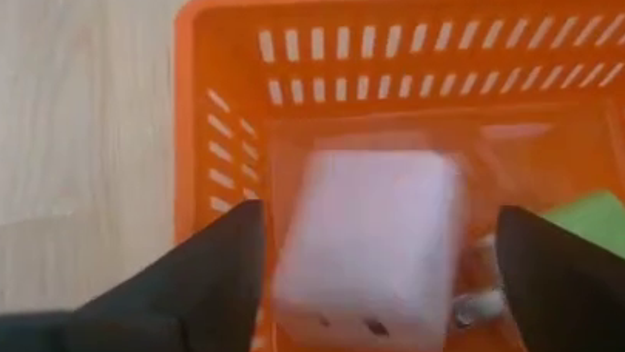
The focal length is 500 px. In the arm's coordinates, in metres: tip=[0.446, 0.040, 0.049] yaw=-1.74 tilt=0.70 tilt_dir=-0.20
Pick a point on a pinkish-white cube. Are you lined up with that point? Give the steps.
Pinkish-white cube: pixel (368, 249)
Where the gripper would land if lowered vertically: (384, 249)
Error right in the image ≈ -0.004 m
Error up in the image ≈ 0.000 m
Image right, in the arm's axes = (cos(yaw), sin(yaw)) = (cos(-1.74), sin(-1.74)) = (-0.168, -0.986)
Image up, in the arm's axes = (-sin(yaw), cos(yaw)) = (0.986, -0.168)
Move = error right * image right + error up * image up = -0.004 * (-0.168, -0.986) + 0.000 * (0.986, -0.168) = (0.001, 0.004) m
Target = tip + move = (0.446, 0.040) + (0.001, 0.004) = (0.447, 0.044) m
Distance to move = sqrt(0.001^2 + 0.004^2) = 0.004 m
Lined up (within 0.02 m)? 0.004 < 0.02, so yes
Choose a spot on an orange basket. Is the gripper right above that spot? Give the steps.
Orange basket: pixel (469, 3)
Where the gripper would land if lowered vertically: (384, 249)
Error right in the image ≈ 0.022 m
Error up in the image ≈ 0.061 m
Image right, in the arm's axes = (cos(yaw), sin(yaw)) = (cos(-1.74), sin(-1.74)) = (-0.168, -0.986)
Image up, in the arm's axes = (-sin(yaw), cos(yaw)) = (0.986, -0.168)
Move = error right * image right + error up * image up = 0.022 * (-0.168, -0.986) + 0.061 * (0.986, -0.168) = (0.056, -0.032) m
Target = tip + move = (0.446, 0.040) + (0.056, -0.032) = (0.502, 0.008) m
Distance to move = sqrt(0.056^2 + (-0.032)^2) = 0.064 m
Lined up (within 0.02 m)? 0.064 >= 0.02, so no
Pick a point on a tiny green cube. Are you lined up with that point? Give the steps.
Tiny green cube: pixel (596, 226)
Where the gripper would land if lowered vertically: (384, 249)
Error right in the image ≈ 0.058 m
Error up in the image ≈ 0.008 m
Image right, in the arm's axes = (cos(yaw), sin(yaw)) = (cos(-1.74), sin(-1.74)) = (-0.168, -0.986)
Image up, in the arm's axes = (-sin(yaw), cos(yaw)) = (0.986, -0.168)
Move = error right * image right + error up * image up = 0.058 * (-0.168, -0.986) + 0.008 * (0.986, -0.168) = (-0.002, -0.059) m
Target = tip + move = (0.446, 0.040) + (-0.002, -0.059) = (0.444, -0.019) m
Distance to move = sqrt((-0.002)^2 + (-0.059)^2) = 0.059 m
Lined up (within 0.02 m)? 0.059 >= 0.02, so no
